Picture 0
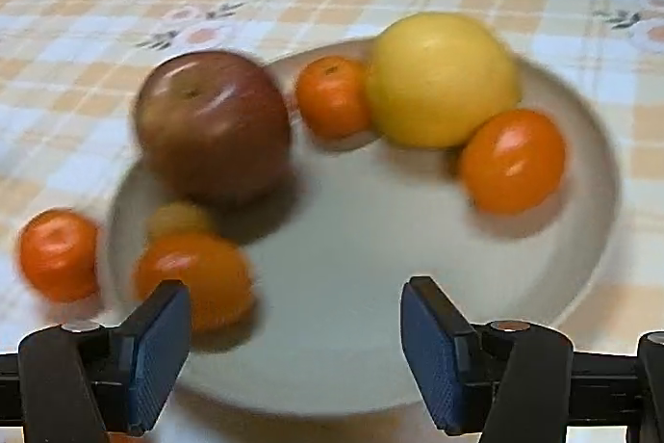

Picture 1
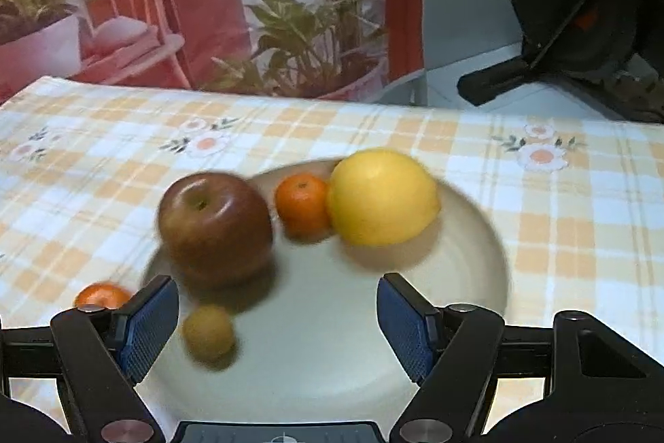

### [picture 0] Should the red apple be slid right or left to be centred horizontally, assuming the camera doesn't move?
Right

